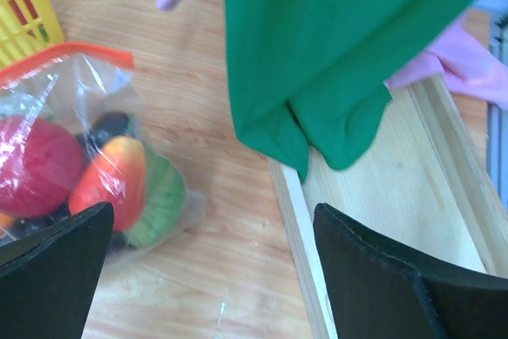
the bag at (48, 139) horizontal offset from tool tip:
left 126 mm
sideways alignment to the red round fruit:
left 140 mm
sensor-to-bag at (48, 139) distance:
250 mm
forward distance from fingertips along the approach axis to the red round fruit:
76 mm
